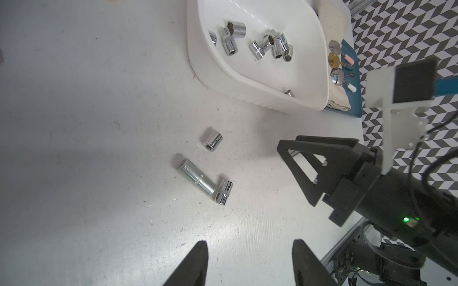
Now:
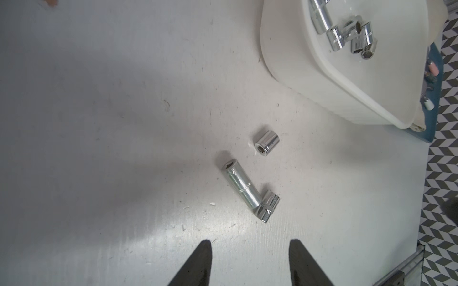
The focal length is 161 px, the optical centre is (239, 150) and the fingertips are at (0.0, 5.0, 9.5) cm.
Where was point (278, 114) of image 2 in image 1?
[219, 116]
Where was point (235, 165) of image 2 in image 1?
[186, 162]
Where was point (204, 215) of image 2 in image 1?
[168, 209]
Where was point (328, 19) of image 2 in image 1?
[245, 37]
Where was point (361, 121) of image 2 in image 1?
[290, 110]
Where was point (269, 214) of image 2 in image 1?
[225, 197]
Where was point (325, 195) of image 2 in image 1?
[276, 175]
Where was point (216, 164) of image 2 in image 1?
[171, 165]
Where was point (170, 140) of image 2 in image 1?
[126, 153]
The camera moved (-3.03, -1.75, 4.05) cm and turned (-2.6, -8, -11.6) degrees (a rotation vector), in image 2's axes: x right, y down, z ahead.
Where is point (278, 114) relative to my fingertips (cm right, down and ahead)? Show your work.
Match in image 1: (219, 116)
Lens distortion: small
Without the rotation = (219, 116) rotated by (2.6, 8, 11.6) degrees = (249, 107)
Parallax in x = 249 − 278 = -29 px
Pixels from centre = 249 − 239 = 10 px
Depth = (focal length × move right − pixels from centre × move ahead) / parallax = (161 × (-3.03) − 10 × 4.05) / (-29) = (-487.83 − 40.5) / (-29) = -528.33 / (-29) = 18.2 cm
Right of the camera ≈ 4.4 cm
Down from the camera ≈ -3.9 cm
Offset = (right, down, depth) − fingertips = (4.4, -3.9, 18.2) − (0.0, 5.0, 9.5) = (4.4, -8.9, 8.7) cm
Would the fingertips close on that exact spot? no
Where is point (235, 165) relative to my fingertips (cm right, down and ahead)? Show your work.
Match in image 1: (186, 162)
Lens distortion: small
Without the rotation = (186, 162) rotated by (2.6, 8, 11.6) degrees = (209, 146)
Parallax in x = 209 − 235 = -26 px
Pixels from centre = 209 − 239 = -30 px
Depth = (focal length × move right − pixels from centre × move ahead) / parallax = (161 × (-3.03) − (-30) × 4.05) / (-26) = (-487.83 − (-121.5)) / (-26) = -366.33 / (-26) = 14.1 cm
Right of the camera = (x − centre x) × depth / focal length = (235 − 239) × 14.1 / 161 = -0.4 cm
Down from the camera = (y − centre y) × depth / focal length = (165 − 150) × 14.1 / 161 = 1.3 cm
Offset = (right, down, depth) − fingertips = (-0.4, 1.3, 14.1) − (0.0, 5.0, 9.5) = (-0.4, -3.7, 4.6) cm
Would the fingertips close on that exact spot? no
